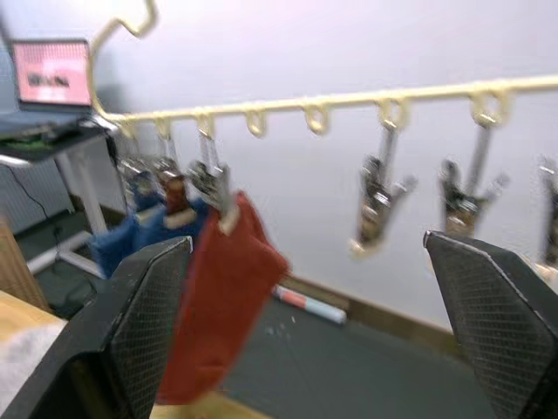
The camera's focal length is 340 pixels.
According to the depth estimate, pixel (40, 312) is 40.8 cm from the camera.
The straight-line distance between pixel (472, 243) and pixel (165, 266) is 7.8 cm.
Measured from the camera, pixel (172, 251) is 9.0 cm away.
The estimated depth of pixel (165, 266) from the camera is 8.4 cm.
